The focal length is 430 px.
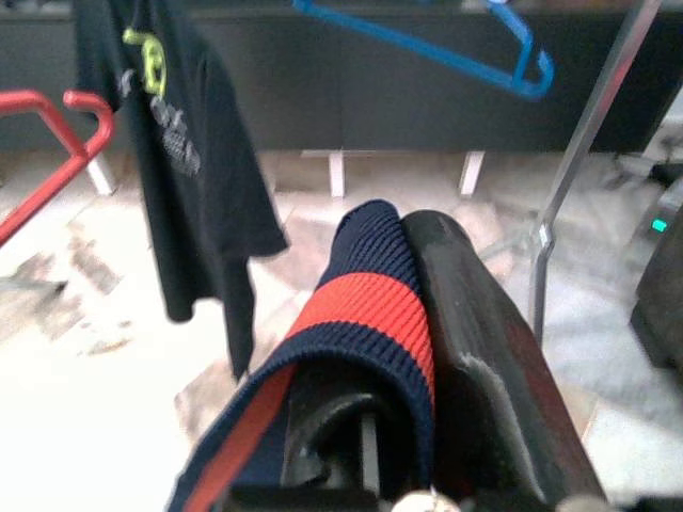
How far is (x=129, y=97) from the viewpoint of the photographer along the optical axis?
527 millimetres

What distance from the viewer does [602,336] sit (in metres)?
0.982

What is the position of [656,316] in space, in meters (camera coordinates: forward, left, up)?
(0.889, -0.651, -0.142)

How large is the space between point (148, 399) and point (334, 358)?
3.159 ft

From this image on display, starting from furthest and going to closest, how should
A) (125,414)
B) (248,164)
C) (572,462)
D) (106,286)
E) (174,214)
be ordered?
(106,286), (125,414), (174,214), (248,164), (572,462)

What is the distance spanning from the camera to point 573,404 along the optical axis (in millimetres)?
872

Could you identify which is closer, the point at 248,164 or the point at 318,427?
the point at 318,427

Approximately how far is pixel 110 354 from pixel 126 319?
0.097 m

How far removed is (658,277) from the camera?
34.73 inches

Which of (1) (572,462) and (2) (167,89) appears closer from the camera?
(1) (572,462)

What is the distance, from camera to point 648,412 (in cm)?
85.8

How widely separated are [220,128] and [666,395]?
1.002 meters

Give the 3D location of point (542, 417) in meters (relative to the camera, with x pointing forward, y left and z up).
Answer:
(0.067, -0.031, -0.026)

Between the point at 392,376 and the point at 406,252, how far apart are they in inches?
0.82

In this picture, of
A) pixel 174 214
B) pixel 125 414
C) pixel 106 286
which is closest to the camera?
pixel 174 214

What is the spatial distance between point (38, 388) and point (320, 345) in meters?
1.106

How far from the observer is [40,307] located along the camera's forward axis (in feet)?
3.500

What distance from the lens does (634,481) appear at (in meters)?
0.769

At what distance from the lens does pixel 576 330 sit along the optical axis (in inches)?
39.27

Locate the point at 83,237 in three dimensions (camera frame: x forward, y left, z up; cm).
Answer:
(123.9, 75.0, 3.1)

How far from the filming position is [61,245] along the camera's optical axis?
121.7cm

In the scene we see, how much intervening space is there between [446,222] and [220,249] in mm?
447

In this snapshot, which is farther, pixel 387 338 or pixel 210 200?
pixel 210 200
